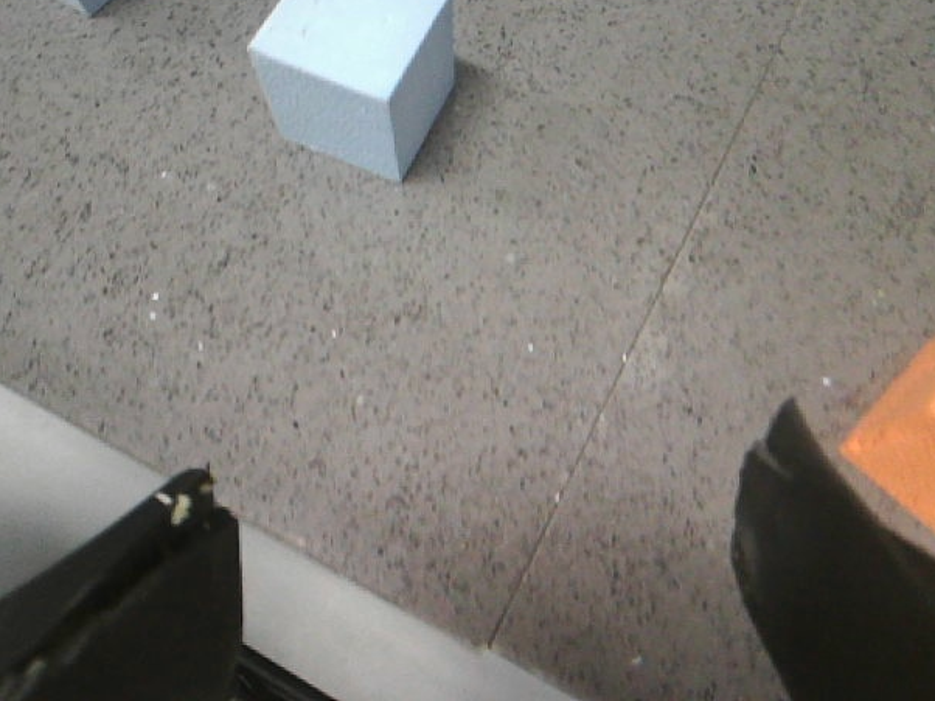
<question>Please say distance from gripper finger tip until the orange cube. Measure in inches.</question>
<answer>8 in</answer>
